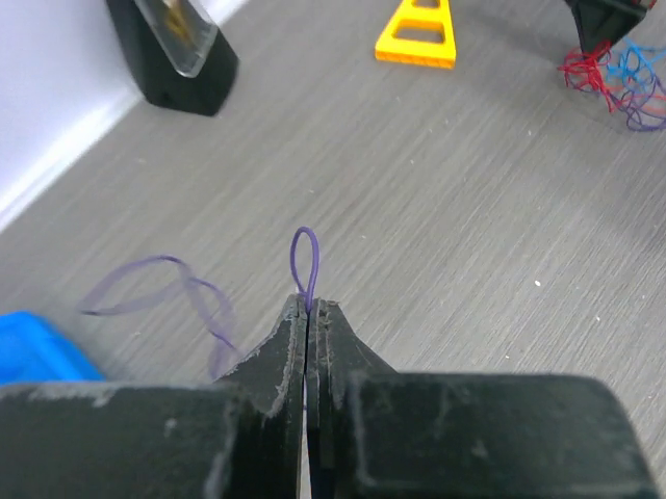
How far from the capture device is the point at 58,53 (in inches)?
19.41

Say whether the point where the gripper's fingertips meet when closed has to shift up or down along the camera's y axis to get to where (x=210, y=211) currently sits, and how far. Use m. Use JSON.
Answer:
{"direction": "up", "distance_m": 0.062}

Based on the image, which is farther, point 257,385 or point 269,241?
point 269,241

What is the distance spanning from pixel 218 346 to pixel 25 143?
343mm

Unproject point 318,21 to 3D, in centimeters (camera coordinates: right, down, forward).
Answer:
(-1.9, -30.0, 58.7)

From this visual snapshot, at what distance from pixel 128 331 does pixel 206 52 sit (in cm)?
32.2

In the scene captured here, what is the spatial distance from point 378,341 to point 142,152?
1.196 feet

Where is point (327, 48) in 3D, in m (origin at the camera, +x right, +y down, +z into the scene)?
(-0.007, -0.256, 0.571)

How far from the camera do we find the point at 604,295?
1.445ft

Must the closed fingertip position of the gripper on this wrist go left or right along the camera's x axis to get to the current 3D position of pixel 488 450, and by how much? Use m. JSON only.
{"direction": "right", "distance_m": 0.018}

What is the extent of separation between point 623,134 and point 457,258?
0.23 meters

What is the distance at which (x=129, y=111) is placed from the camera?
1.868 ft

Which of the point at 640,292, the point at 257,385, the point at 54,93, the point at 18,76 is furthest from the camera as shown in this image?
the point at 54,93

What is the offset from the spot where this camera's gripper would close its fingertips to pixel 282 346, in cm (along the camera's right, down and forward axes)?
(-0.4, 0.2, -5.2)

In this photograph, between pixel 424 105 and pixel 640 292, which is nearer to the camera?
pixel 640 292

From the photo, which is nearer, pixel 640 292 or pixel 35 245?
pixel 640 292

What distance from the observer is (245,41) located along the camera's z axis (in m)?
0.59

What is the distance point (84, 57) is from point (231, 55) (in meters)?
0.17

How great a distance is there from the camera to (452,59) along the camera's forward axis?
531mm

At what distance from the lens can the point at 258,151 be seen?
1.743 feet

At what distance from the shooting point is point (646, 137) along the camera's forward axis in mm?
490

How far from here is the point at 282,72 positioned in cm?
56.6

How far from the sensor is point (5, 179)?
53.0 cm

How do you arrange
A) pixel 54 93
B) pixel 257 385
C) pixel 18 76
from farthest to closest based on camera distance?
pixel 54 93 → pixel 18 76 → pixel 257 385

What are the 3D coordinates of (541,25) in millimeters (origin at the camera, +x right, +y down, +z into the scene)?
(255, -274, 552)

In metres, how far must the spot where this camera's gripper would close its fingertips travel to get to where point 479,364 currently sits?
0.33

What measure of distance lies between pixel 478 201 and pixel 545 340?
156mm
